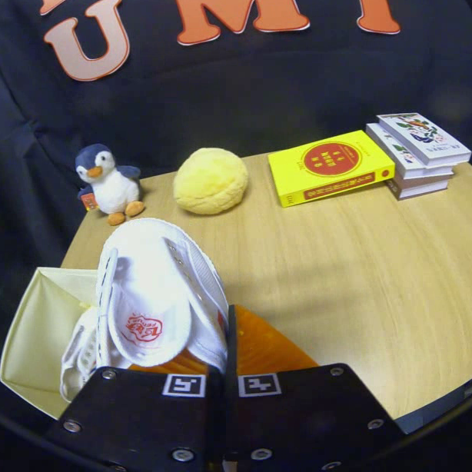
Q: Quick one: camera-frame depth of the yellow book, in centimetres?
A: 50 cm
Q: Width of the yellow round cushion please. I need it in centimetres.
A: 15 cm
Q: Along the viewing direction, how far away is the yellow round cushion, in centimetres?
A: 50 cm
